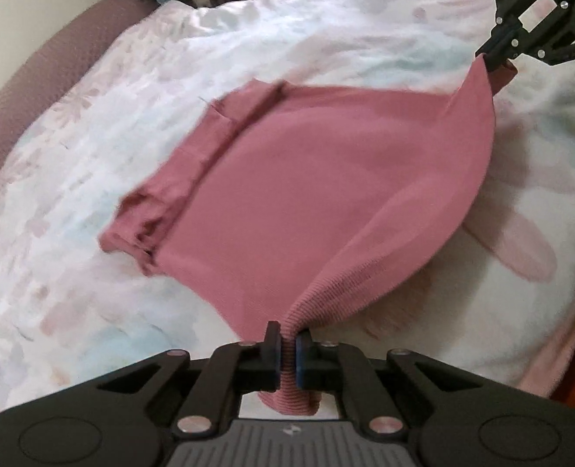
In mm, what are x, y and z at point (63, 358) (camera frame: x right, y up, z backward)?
(-323, -174, -361)

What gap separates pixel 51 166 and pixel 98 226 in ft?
2.880

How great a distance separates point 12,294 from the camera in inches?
22.66

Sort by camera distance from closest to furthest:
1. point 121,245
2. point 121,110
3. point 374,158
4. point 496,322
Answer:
point 496,322
point 374,158
point 121,245
point 121,110

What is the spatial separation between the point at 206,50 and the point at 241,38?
0.145m

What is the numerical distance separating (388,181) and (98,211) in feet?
1.808

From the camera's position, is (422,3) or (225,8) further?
(225,8)

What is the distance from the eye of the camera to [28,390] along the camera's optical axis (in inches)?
13.99

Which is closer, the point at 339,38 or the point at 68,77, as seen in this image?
the point at 339,38

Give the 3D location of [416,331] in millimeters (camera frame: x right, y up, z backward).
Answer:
(93, -70, -214)

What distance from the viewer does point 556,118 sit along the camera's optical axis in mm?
253

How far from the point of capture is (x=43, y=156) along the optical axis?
1274 mm

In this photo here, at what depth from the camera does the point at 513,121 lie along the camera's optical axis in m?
0.279

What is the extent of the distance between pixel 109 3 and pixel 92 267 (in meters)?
2.076

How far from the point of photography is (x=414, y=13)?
55.6 cm

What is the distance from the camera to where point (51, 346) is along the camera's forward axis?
0.391 meters

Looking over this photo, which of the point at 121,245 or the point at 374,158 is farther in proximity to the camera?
the point at 121,245

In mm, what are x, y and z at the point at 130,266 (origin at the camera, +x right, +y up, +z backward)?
(-211, -43, -402)

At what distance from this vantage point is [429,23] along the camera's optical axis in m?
0.498

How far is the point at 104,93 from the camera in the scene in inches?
53.04

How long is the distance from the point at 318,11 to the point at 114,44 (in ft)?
4.539

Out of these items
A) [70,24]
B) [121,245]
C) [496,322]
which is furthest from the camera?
[70,24]

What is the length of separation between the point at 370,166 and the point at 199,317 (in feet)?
0.731
